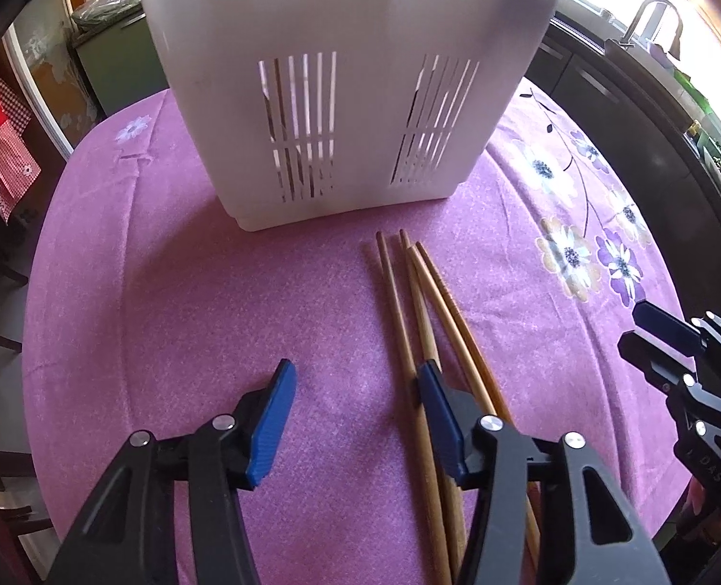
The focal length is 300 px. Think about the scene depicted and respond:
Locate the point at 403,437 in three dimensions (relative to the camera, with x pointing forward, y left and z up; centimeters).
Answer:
(11.9, -1.9, -6.5)

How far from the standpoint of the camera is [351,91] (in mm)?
83

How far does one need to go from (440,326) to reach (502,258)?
0.198 feet

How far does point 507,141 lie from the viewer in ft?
0.68

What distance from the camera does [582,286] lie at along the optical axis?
0.16 m

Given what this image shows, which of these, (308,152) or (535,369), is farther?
(535,369)

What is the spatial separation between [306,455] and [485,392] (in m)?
0.09

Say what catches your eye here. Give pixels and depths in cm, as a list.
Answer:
- white utensil holder (351,101): 8.8 cm
- counter (169,292): 13.3 cm
- wooden chopsticks (418,316): 14.0 cm

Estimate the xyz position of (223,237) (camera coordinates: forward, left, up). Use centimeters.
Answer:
(14.8, 7.5, 3.0)

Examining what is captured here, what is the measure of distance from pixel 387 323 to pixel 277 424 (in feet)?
0.23

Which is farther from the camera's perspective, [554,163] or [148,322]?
[554,163]

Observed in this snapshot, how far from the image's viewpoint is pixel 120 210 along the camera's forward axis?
15.0 cm

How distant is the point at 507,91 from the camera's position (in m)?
0.09

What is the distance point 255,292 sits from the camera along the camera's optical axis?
138mm

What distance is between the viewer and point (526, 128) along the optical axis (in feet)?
0.72

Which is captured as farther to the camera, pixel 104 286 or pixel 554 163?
pixel 554 163

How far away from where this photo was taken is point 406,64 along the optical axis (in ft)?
0.25

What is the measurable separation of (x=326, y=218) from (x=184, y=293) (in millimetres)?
87
